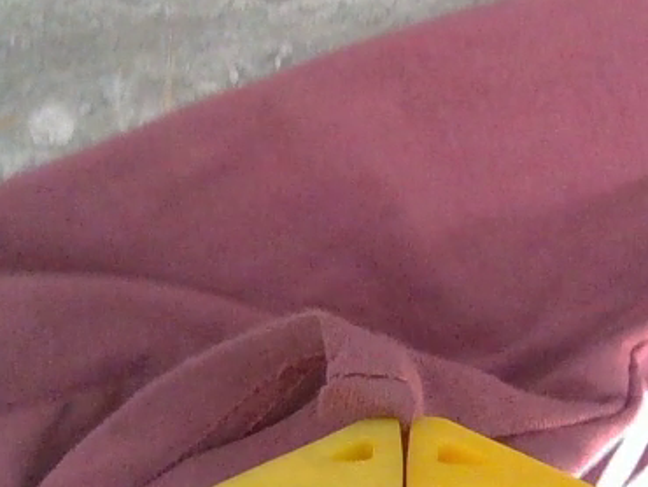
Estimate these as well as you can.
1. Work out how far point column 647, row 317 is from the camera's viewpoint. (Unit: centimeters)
About 16.0 cm.
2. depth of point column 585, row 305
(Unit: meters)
Around 0.164 m.
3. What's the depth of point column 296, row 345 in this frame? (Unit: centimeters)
Looks like 14.9 cm.
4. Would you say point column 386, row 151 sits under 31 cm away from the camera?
Yes.
